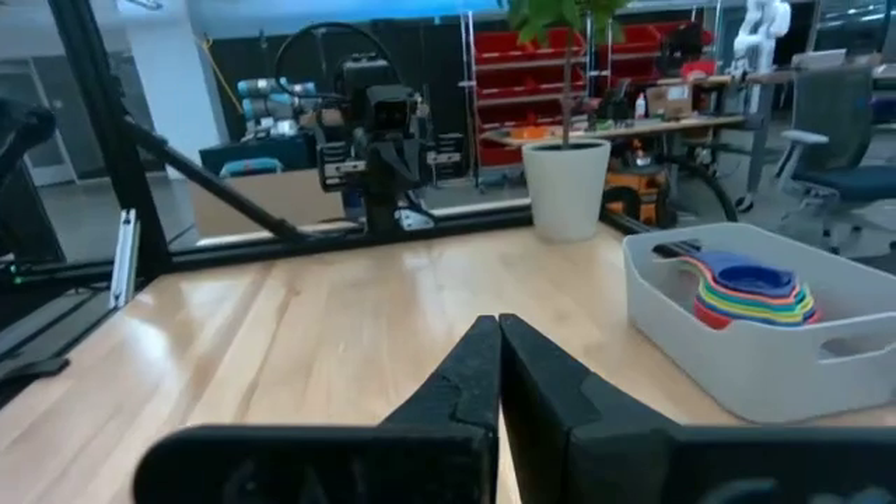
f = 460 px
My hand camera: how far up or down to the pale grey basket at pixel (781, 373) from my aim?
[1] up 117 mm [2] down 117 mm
2
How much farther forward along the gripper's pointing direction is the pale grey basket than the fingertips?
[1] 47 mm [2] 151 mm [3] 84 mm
2
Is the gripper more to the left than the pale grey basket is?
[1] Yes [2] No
1
